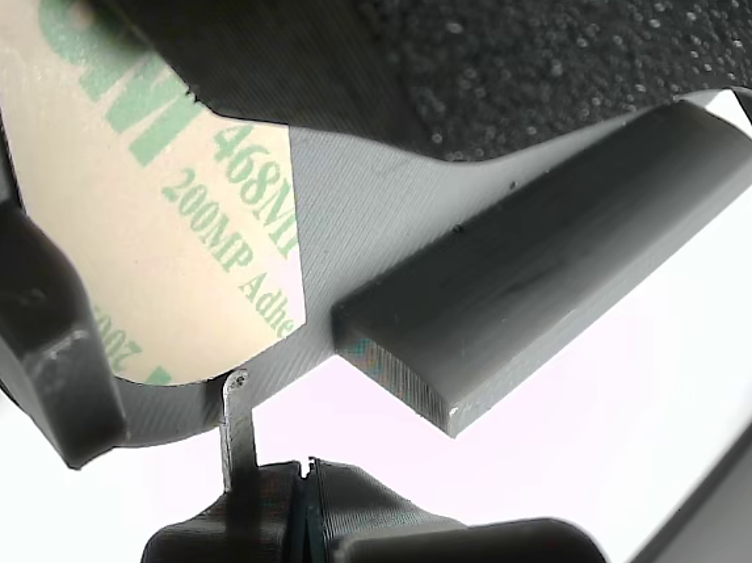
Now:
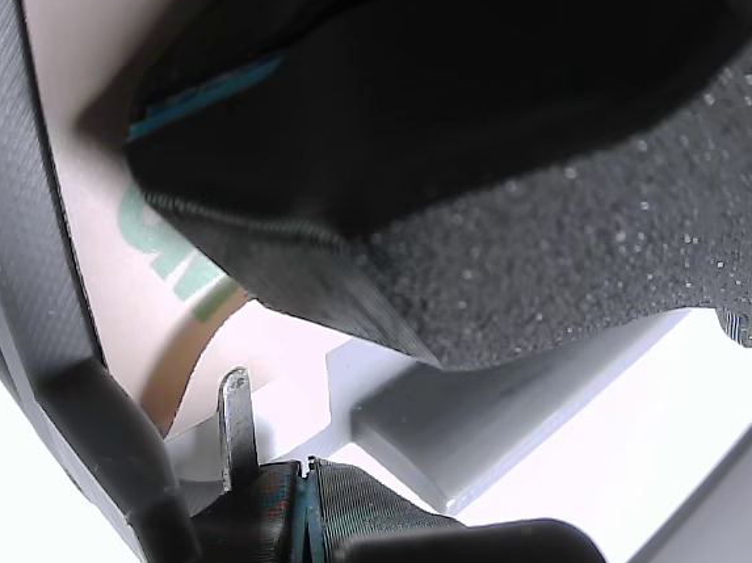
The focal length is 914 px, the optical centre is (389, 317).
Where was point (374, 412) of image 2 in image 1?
[359, 310]
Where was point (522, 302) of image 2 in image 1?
[535, 38]
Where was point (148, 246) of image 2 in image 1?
[77, 54]
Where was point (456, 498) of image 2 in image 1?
[459, 405]
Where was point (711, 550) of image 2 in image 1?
[724, 540]
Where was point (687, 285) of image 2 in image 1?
[736, 44]
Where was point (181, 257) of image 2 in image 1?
[118, 73]
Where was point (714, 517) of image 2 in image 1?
[726, 507]
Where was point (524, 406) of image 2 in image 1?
[536, 303]
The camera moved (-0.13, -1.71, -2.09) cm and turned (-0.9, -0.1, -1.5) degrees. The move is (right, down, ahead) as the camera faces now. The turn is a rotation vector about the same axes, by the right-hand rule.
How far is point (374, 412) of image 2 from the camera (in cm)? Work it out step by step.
Match in image 1: (359, 310)
Lens distortion: small
Corrected for the turn = (359, 310) rotated by (0.9, 0.1, 1.5) degrees = (361, 295)
Parallax in y = 295 − 412 = -117 px
Pixels from centre = 295 − 317 = -22 px
Depth = (focal length × move down − pixels from centre × move ahead) / parallax = (914 × (-1.71) − (-22) × (-2.09)) / (-117) = (-1562.94 − 45.98) / (-117) = -1608.92 / (-117) = 13.8 cm
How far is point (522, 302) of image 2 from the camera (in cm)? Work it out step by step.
Match in image 1: (535, 38)
Lens distortion: too large to triangulate
Depth by eye ≈ 7.5 cm
